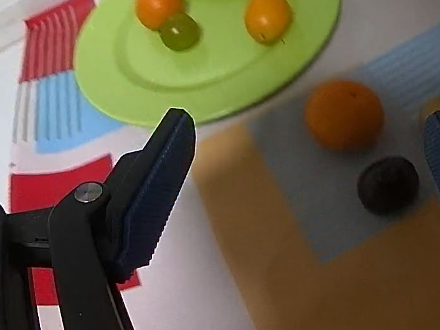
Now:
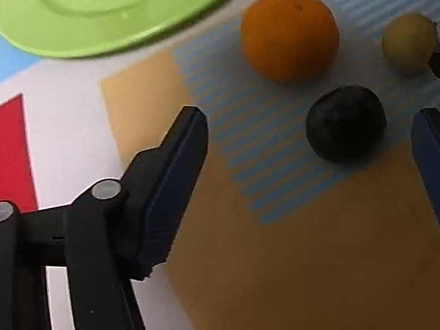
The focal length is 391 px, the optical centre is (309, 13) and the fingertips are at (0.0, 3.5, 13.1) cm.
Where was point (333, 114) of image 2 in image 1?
[377, 177]
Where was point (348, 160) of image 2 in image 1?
[389, 213]
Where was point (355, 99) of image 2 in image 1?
[396, 166]
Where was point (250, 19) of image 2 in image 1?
[312, 101]
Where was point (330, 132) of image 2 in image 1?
[373, 189]
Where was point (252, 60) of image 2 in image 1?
[313, 133]
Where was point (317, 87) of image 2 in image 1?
[366, 157]
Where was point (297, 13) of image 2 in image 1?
[351, 98]
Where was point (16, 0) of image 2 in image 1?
[100, 70]
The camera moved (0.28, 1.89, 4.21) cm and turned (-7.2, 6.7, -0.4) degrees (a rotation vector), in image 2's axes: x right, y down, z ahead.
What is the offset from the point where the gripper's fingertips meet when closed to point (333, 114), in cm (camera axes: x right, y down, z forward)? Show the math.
In image 1: (377, 177)
Lens distortion: too large to triangulate
Depth by eye ≈ 13.5 cm
Right of the camera = (x - centre x) · depth / focal length = (333 - 309) · 13.5 / 391 = 0.8 cm
Down from the camera = (y - centre y) · depth / focal length = (114 - 13) · 13.5 / 391 = 3.5 cm
From the fingertips = (right, down, depth) - fingertips = (0.8, 3.5, 13.5) - (0.0, 3.5, 13.1) = (0.8, 0.0, 0.4) cm
Between the fingers? yes
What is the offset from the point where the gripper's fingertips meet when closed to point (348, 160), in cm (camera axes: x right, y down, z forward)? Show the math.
In image 1: (389, 213)
Lens distortion: too large to triangulate
Depth by eye ≈ 13.9 cm
Right of the camera ≈ 1.5 cm
Down from the camera ≈ 5.5 cm
From the fingertips = (right, down, depth) - fingertips = (1.5, 5.5, 13.9) - (0.0, 3.5, 13.1) = (1.5, 2.0, 0.8) cm
Between the fingers? no
